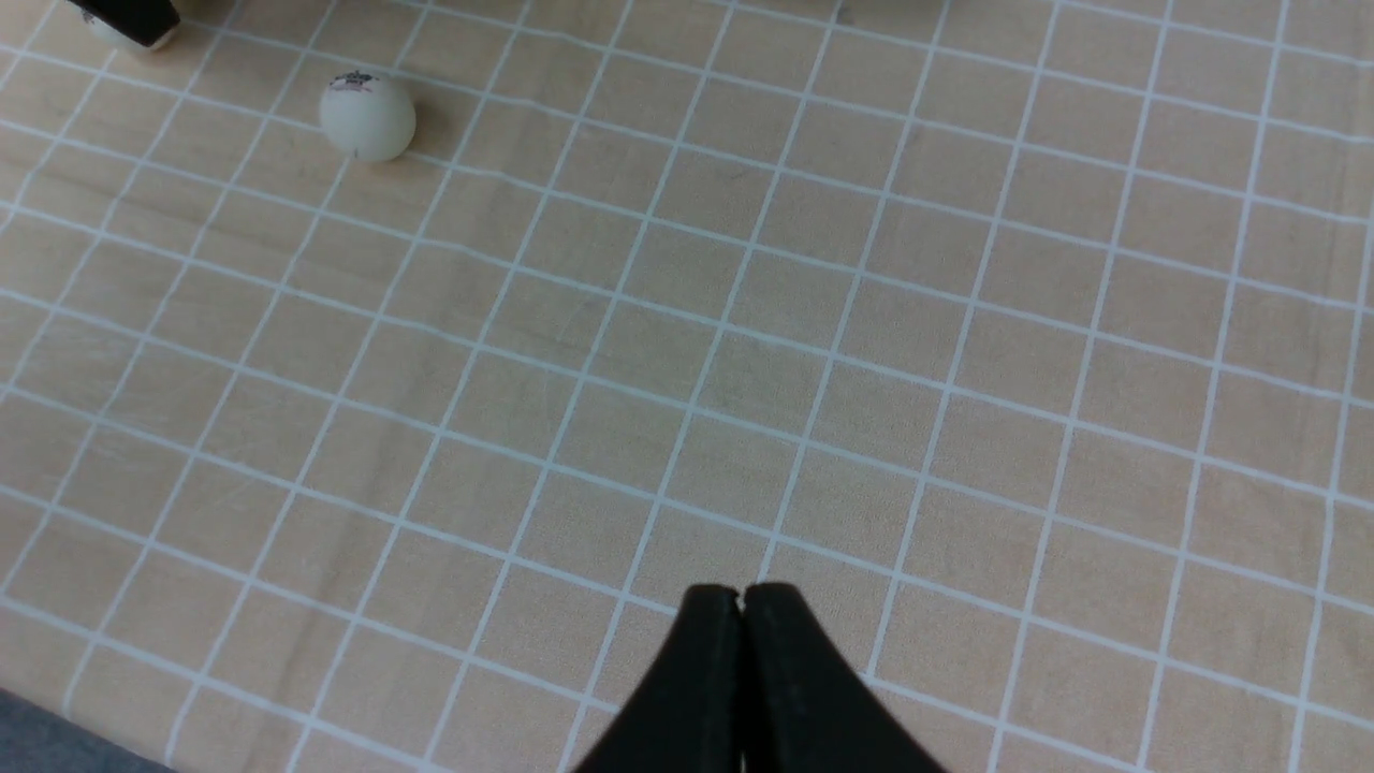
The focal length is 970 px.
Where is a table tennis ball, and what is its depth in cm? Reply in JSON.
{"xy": [365, 103], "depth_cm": 41.8}
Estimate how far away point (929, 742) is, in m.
0.35
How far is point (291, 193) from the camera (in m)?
0.45
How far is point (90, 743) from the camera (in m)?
0.37
